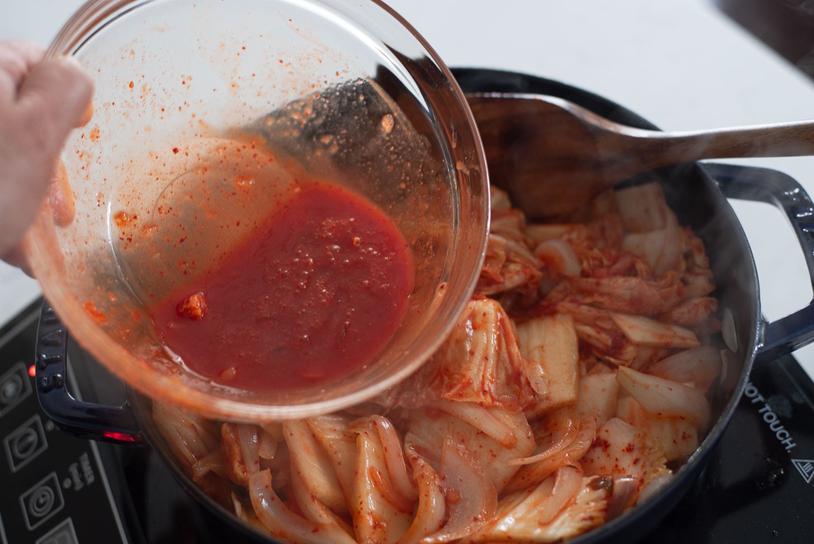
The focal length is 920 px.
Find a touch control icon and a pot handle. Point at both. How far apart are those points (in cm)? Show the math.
Touch control icon: at (41, 501), depth: about 42.7 cm
Pot handle: at (64, 400), depth: about 37.5 cm
Difference in the image plane: about 6.2 cm
Depth difference = 42.7 - 37.5 = 5.2 cm
Total distance = sqrt(difference in the image plane^2 + depth difference^2) = sqrt(6.2^2 + 5.2^2) = 8.1 cm
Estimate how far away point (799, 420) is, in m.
0.43
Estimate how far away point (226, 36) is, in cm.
40.9
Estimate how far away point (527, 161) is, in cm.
48.4
